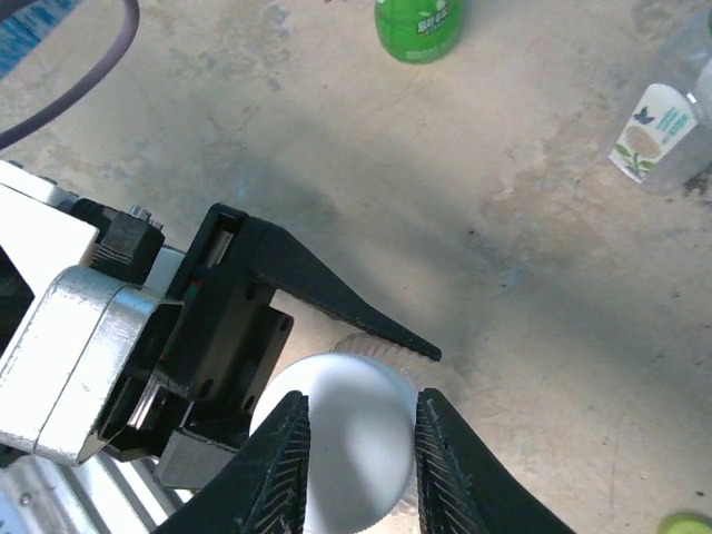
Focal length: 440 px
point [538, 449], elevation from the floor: 0.0cm
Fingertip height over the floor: 20.6cm
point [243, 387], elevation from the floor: 11.6cm
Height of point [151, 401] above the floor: 15.7cm
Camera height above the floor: 30.5cm
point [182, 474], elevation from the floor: 16.0cm
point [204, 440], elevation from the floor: 15.9cm
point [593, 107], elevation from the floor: 0.0cm
